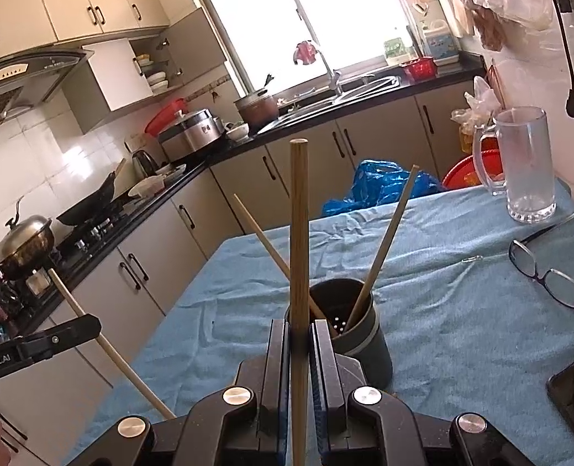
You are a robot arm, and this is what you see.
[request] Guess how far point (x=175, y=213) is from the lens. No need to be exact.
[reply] about 1476mm
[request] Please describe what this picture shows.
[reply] A gripper holds a wooden stick upright over a blue-grey table with a dark cup containing two more sticks, a glass mug and a pair of glasses, in a kitchen with cabinets, pots and a sink behind.
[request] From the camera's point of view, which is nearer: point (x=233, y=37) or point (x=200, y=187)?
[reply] point (x=200, y=187)
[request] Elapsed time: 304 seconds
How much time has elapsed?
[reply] The elapsed time is 304 seconds.
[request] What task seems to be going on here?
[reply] It looks like wooden sticks are being placed into or taken out of a dark cup.
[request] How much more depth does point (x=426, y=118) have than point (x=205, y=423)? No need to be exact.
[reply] about 1229mm
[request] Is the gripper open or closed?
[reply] The gripper is closed around a wooden stick.
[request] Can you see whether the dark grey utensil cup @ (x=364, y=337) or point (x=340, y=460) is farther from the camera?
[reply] the dark grey utensil cup @ (x=364, y=337)
